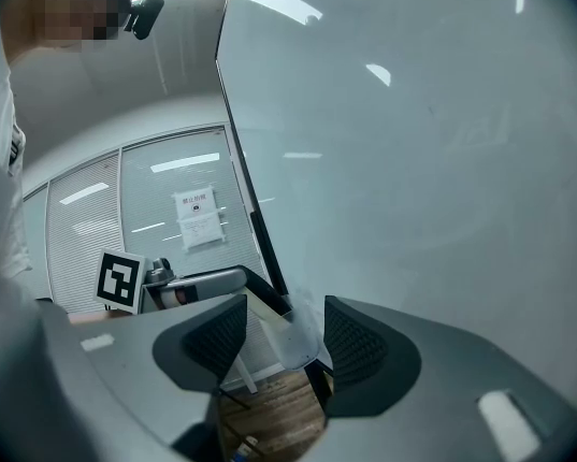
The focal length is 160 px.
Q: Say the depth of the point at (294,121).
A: Approximately 6 inches.
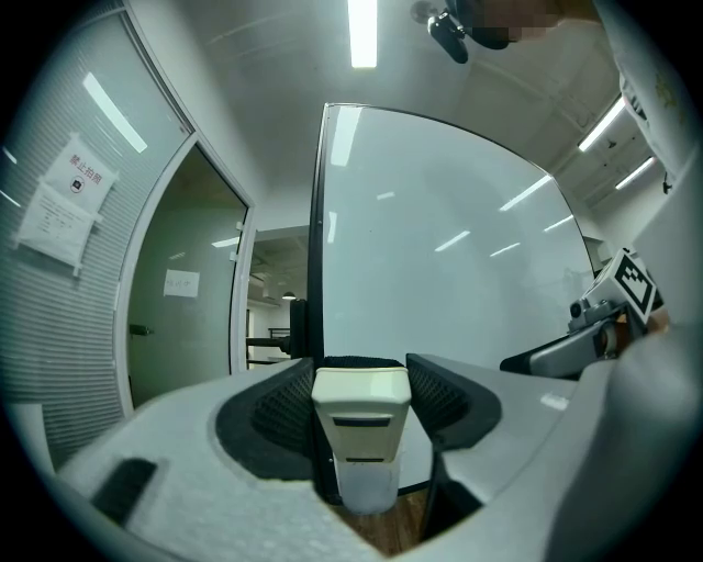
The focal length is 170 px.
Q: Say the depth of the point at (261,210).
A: Approximately 65 inches.
